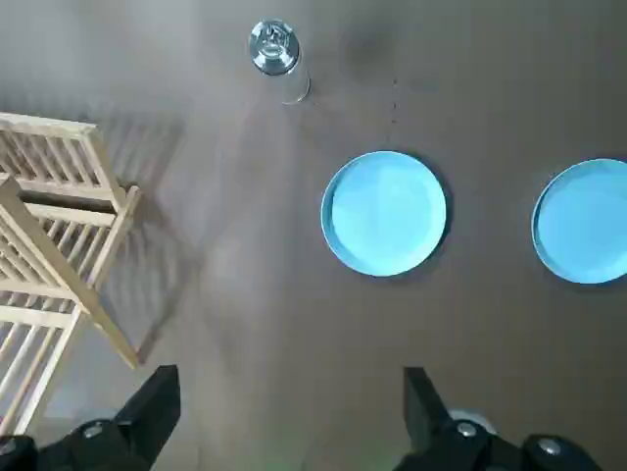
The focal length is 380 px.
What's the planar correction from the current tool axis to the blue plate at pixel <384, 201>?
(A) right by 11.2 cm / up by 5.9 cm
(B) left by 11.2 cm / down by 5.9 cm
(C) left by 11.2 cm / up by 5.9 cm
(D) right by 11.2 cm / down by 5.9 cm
A
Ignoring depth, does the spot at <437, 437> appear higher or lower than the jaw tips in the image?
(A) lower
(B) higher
A
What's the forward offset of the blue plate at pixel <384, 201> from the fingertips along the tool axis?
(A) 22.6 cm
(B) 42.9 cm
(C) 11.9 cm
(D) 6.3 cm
B
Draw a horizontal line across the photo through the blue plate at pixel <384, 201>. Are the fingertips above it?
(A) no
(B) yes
A
